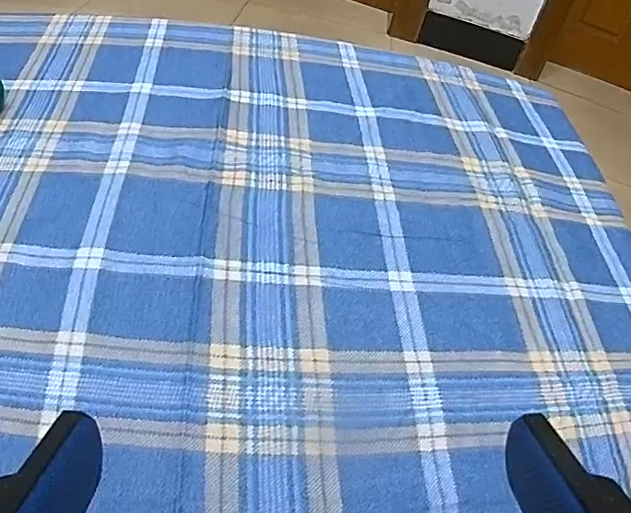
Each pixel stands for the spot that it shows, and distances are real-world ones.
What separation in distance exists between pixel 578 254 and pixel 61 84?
355mm

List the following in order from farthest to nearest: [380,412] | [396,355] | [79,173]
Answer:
[79,173] → [396,355] → [380,412]

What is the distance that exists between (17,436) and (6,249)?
0.10m

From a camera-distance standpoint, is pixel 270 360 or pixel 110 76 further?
pixel 110 76

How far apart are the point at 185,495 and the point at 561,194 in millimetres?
310

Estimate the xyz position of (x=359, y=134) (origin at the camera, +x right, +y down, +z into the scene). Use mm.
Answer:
(29, -80, 364)

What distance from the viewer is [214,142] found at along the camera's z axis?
1.075 ft

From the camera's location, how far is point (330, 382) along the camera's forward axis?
236 mm

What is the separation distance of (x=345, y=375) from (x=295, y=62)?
265mm

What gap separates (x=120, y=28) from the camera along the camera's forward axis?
407mm

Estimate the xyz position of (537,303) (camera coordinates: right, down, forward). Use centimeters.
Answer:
(12.0, 2.5, 28.9)

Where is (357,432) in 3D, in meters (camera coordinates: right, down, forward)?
(0.017, 0.071, 0.221)

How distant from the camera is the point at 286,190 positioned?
0.31 metres

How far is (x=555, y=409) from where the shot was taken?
0.800 ft

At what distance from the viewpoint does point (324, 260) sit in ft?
0.92

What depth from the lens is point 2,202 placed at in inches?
10.45

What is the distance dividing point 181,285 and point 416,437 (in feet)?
0.41

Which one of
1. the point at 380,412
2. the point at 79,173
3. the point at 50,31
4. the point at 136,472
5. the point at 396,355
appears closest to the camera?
the point at 136,472

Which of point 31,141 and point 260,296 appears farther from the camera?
point 31,141

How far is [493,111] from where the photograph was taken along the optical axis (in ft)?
1.40

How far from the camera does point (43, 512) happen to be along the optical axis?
7.9 cm

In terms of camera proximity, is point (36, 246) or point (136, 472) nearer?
point (136, 472)

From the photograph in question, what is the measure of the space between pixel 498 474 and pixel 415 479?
1.50 inches
